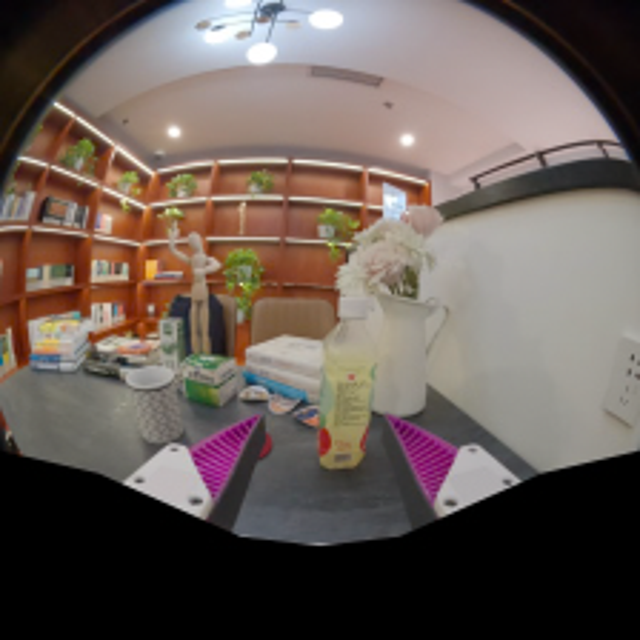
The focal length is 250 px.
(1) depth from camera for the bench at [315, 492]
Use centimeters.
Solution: I'd say 23.5 centimeters.
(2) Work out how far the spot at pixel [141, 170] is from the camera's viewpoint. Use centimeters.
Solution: Its depth is about 178.5 centimeters.
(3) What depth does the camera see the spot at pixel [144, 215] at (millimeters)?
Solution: Maybe 2044 millimeters.
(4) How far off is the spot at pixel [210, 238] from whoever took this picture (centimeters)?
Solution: Approximately 228.9 centimeters.
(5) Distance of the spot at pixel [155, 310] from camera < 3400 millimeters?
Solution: yes
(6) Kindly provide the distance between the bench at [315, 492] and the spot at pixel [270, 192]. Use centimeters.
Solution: Around 266.4 centimeters.
